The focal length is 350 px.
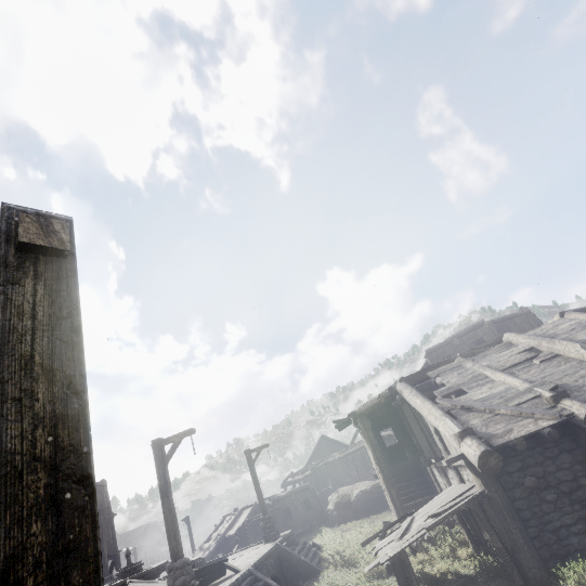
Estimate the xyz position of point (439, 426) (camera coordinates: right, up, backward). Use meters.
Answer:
(4.29, -3.99, -10.32)

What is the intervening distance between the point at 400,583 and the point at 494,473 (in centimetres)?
335

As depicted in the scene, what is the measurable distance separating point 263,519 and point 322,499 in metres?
23.0

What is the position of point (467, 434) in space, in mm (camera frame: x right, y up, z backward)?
(4417, -3666, -8922)

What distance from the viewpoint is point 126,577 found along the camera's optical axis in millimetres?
13515

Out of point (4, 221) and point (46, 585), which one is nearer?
point (46, 585)

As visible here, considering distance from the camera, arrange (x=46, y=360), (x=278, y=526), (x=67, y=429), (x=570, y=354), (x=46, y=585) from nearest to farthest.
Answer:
(x=46, y=585) < (x=67, y=429) < (x=46, y=360) < (x=570, y=354) < (x=278, y=526)

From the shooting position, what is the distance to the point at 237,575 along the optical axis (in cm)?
1088

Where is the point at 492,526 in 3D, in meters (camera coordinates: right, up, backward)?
(4.59, -5.46, -8.02)

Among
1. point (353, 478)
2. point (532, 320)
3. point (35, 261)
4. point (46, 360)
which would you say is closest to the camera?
point (46, 360)

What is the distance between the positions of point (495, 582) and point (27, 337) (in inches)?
424

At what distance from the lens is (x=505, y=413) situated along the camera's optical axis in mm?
9360

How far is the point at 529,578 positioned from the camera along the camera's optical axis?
742 centimetres

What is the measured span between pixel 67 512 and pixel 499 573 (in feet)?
36.2

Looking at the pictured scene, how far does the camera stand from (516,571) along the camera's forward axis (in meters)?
7.57

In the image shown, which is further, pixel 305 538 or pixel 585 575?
pixel 305 538

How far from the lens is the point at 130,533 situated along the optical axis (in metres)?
65.3

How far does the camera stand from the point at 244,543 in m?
27.4

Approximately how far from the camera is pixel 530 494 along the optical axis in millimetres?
8212

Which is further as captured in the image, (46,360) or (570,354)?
(570,354)

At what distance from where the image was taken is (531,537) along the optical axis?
7792 mm

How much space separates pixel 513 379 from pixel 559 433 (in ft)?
8.40

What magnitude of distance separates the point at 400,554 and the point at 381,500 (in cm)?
2005
